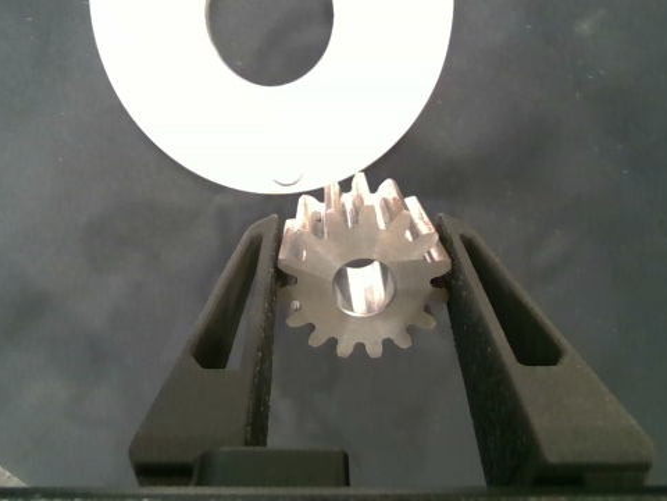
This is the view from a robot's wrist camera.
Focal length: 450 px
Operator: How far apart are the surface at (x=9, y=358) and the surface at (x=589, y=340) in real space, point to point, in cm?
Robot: 30.7 centimeters
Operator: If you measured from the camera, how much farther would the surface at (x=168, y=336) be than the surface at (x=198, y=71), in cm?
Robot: 5.0 centimeters
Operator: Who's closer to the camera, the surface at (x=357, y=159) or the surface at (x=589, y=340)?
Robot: The surface at (x=357, y=159)
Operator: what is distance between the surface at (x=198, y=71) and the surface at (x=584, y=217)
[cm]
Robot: 18.0 centimeters
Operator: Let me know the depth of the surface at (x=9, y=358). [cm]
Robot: 23.9 centimeters
